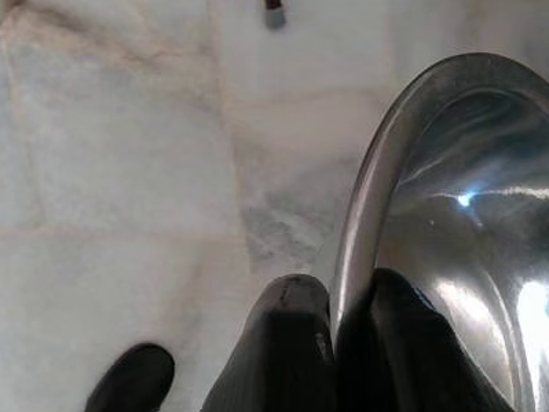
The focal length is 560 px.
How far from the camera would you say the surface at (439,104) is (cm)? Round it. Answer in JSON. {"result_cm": 11}
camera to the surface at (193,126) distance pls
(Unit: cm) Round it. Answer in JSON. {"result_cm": 70}
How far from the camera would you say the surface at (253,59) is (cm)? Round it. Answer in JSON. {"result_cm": 74}
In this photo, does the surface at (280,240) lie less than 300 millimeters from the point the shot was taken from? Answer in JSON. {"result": false}
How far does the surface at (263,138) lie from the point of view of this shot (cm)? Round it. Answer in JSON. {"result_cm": 73}
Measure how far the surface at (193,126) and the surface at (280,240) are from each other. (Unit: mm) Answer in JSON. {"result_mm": 177}
